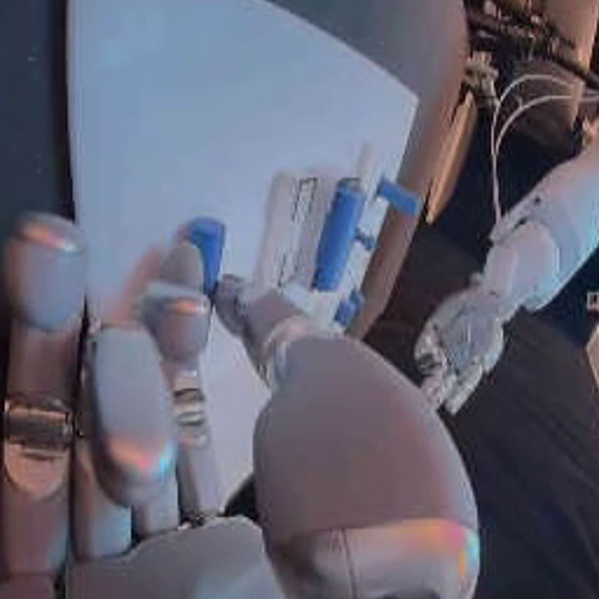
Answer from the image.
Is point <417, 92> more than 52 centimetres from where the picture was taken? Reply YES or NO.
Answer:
NO
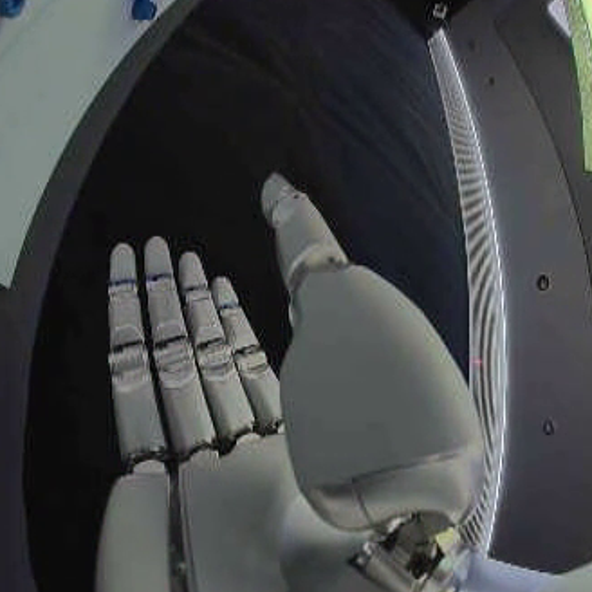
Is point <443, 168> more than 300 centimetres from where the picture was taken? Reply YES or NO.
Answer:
NO
